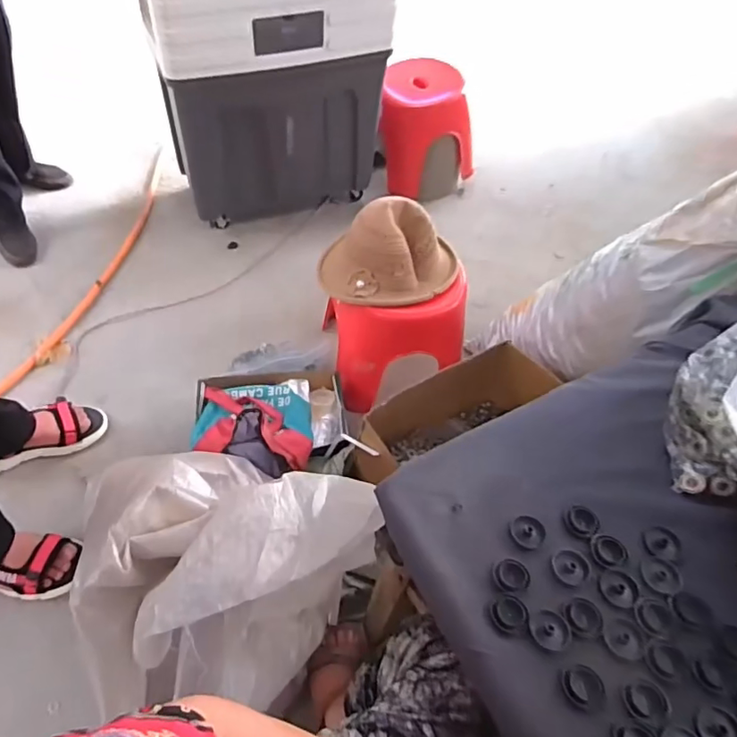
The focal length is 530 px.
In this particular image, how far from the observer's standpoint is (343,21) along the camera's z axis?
1.294m

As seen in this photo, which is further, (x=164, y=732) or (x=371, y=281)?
(x=371, y=281)

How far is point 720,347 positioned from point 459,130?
1.310m

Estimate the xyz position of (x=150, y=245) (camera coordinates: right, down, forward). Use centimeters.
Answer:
(-64.2, -35.9, 150.6)

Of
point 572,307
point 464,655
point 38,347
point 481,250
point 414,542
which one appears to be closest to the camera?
point 464,655

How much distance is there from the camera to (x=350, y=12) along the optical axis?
4.226 ft

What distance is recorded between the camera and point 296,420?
1044 mm

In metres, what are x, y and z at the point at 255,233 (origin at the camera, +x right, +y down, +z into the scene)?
(-0.341, -0.396, 1.567)

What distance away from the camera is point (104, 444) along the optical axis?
1.088m

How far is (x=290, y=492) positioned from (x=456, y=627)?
28.1 cm

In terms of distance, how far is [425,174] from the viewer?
1774 mm

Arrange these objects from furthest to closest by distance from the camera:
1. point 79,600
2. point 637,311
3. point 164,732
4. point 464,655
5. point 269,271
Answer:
point 269,271 > point 637,311 > point 79,600 > point 464,655 > point 164,732

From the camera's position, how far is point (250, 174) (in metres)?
1.489

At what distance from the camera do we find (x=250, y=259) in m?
1.475

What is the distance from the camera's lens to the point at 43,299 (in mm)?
1379

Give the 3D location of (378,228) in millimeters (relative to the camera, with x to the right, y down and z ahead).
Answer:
(11, -264, 1043)

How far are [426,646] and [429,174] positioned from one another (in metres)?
1.527

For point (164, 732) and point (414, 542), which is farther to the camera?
point (414, 542)

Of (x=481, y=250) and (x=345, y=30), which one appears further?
(x=481, y=250)

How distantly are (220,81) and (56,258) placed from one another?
2.200ft

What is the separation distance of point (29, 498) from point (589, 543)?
0.988 meters

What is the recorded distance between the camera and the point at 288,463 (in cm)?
98.3

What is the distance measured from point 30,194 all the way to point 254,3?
0.972 m
